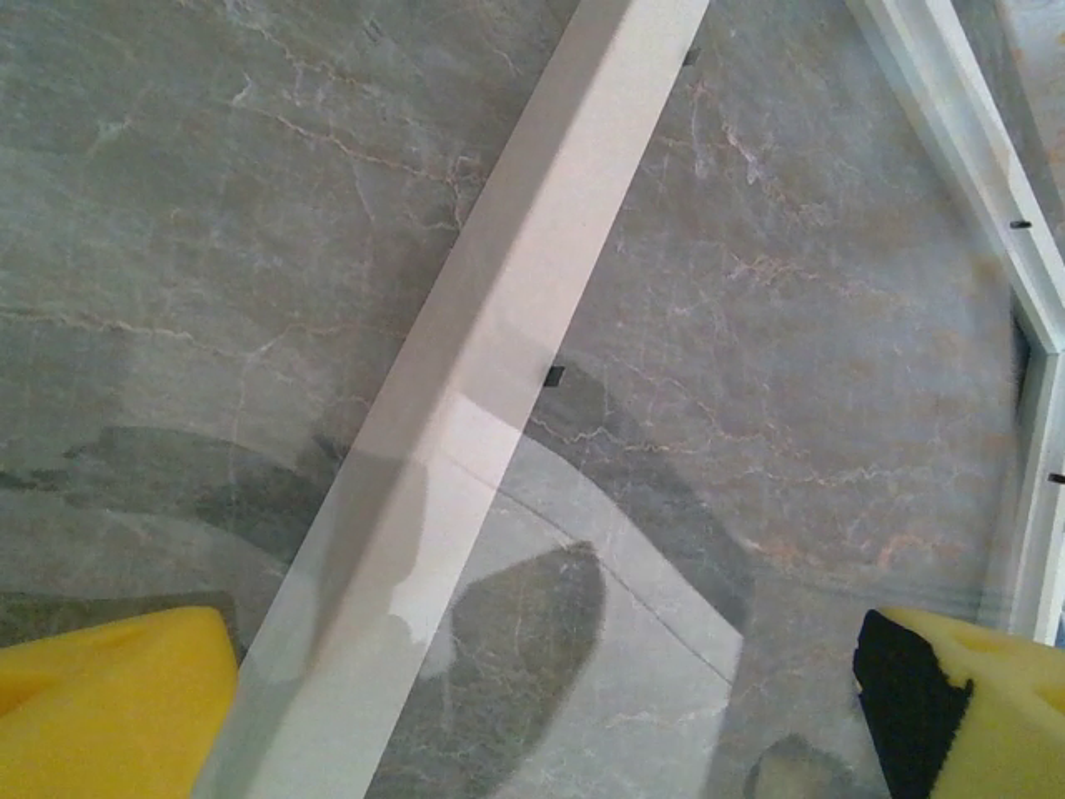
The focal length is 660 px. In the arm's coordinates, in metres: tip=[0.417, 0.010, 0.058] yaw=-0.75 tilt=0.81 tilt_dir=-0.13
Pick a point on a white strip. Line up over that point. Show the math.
White strip: at (338, 650)
Going straight down, the gripper lands at: (445, 603)
Error right in the image ≈ -0.019 m
Error up in the image ≈ -0.004 m
Image right, in the arm's axes = (cos(yaw), sin(yaw)) = (cos(-0.75), sin(-0.75)) = (0.732, -0.682)
Image up, in the arm's axes = (-sin(yaw), cos(yaw)) = (0.682, 0.732)
Move = error right · image right + error up · image up = -0.019 · (0.732, -0.682) + (-0.004) · (0.682, 0.732) = (-0.017, 0.010) m
New position = tip + move = (0.417, 0.010) + (-0.017, 0.010) = (0.400, 0.020) m
Length of the move = √((-0.017)² + 0.010²) = 0.01972 m
Lined up before the move (within 0.02 m)? 0.01972 < 0.02, so yes
